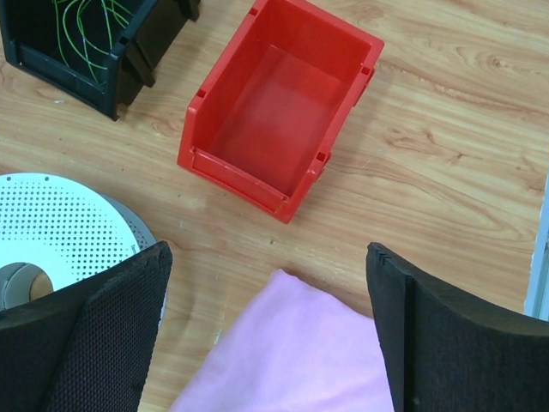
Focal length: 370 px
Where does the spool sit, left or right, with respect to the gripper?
left
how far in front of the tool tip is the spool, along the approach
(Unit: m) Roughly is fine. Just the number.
0.09
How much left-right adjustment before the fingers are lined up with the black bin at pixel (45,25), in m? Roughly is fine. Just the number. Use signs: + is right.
-0.23
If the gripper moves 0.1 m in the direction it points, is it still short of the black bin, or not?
Yes
